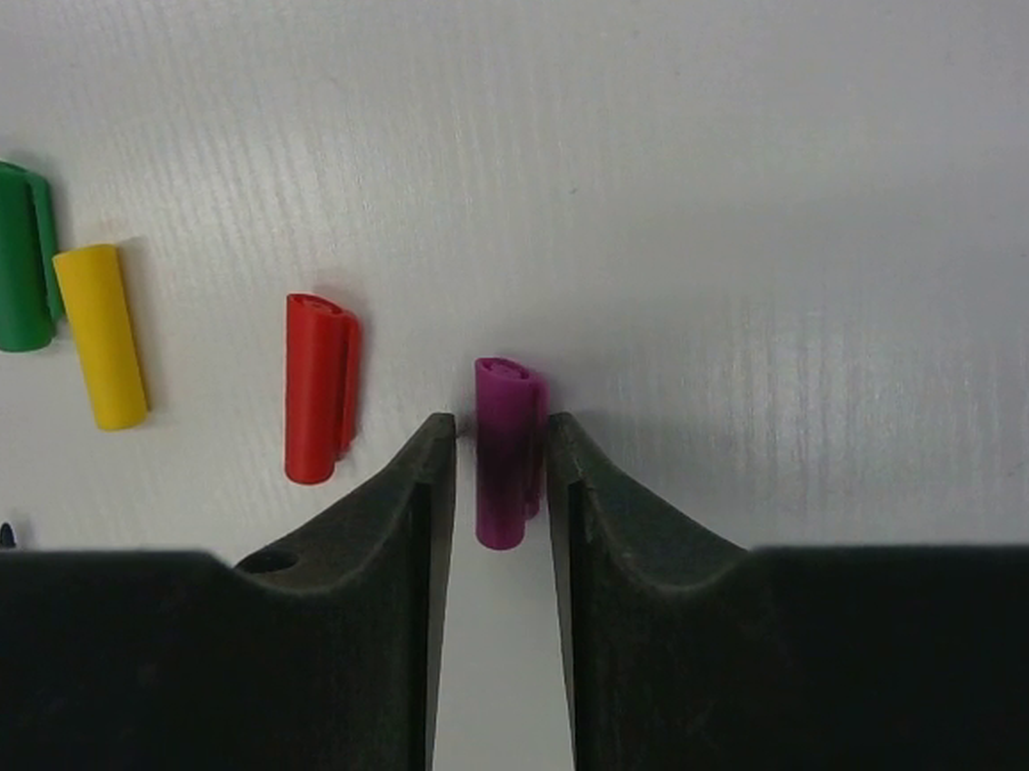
gripper opening for the yellow-ended pen near (88, 271) ... 1.1 centimetres
Distance (the purple cap near (511, 389), the yellow-ended pen near (88, 271)) ... 9.2 centimetres
